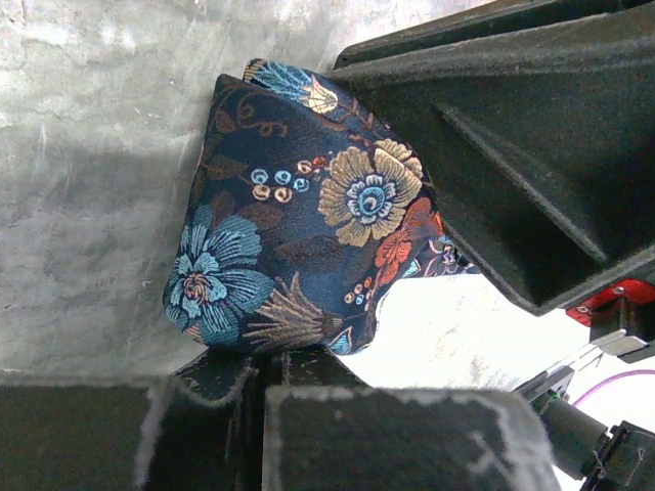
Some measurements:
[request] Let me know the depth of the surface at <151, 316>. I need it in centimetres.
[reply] 12.1 centimetres
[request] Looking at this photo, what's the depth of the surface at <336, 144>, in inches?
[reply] 3.3 inches
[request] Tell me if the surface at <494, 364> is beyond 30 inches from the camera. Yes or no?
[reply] No
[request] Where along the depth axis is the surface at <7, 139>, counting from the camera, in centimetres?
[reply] 8.3 centimetres
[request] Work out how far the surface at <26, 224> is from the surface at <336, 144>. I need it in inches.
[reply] 2.7 inches
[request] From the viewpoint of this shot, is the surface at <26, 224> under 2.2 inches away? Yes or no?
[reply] No
